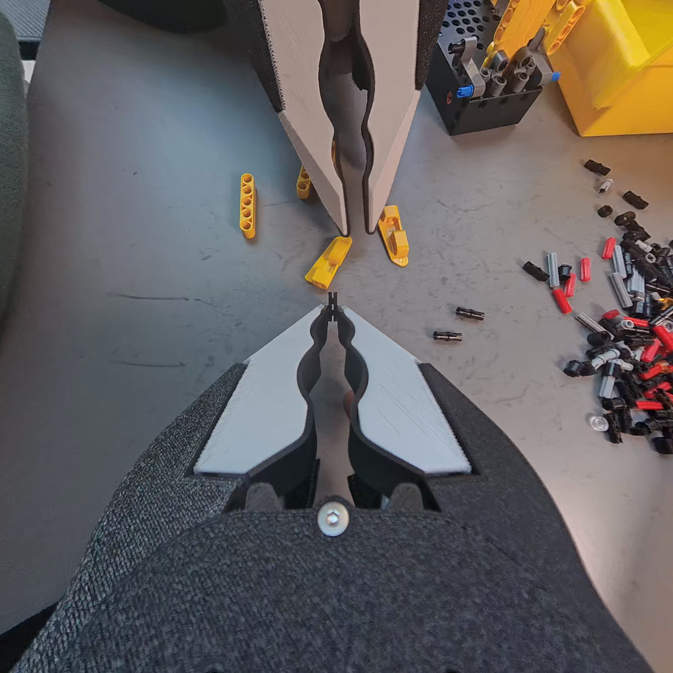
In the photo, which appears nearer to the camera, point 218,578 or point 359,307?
point 218,578

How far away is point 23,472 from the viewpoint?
13.1 cm

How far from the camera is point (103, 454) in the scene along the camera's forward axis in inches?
5.37

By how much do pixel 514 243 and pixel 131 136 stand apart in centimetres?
25.6

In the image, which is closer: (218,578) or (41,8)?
(218,578)

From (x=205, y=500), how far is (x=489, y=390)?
0.15 meters

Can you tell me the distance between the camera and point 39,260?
0.15 metres

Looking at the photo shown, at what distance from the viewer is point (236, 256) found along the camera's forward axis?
167 millimetres

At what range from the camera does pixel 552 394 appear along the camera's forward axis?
0.16m

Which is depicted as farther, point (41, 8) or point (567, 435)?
point (41, 8)

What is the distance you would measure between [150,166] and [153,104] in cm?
5.0

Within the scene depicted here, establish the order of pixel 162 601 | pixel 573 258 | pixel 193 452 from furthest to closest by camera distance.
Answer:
pixel 573 258 → pixel 193 452 → pixel 162 601

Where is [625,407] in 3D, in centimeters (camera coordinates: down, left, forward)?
(4.0, -16.3, 15.9)

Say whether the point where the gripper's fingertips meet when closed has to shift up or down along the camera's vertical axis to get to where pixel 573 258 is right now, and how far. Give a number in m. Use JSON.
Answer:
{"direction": "up", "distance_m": 0.038}

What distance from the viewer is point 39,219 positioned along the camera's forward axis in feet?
0.53

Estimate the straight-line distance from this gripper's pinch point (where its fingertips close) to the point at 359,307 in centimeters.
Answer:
2.0

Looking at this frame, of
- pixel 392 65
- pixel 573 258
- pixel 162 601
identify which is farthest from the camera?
pixel 573 258

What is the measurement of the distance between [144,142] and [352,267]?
155 millimetres

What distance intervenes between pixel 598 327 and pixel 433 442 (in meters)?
0.17

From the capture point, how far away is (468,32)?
0.654ft

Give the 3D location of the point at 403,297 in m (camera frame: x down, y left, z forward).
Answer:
(-0.024, -0.041, 0.171)

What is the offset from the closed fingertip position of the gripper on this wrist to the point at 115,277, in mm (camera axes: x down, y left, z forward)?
(-18, 123, 5)

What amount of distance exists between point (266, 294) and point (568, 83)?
0.28m

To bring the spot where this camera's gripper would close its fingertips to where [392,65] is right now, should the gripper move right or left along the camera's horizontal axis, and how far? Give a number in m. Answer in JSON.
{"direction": "right", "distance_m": 0.024}

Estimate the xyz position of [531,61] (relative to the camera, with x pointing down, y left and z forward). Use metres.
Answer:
(-0.176, -0.125, 0.181)

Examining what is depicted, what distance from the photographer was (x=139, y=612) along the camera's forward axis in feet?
0.14

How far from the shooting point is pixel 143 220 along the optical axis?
0.17m
